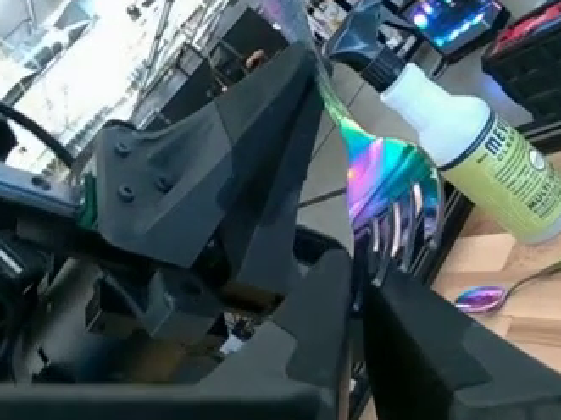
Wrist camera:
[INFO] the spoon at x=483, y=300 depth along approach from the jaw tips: 30.8 cm.
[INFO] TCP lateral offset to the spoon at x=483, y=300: Right: 14.1 cm.
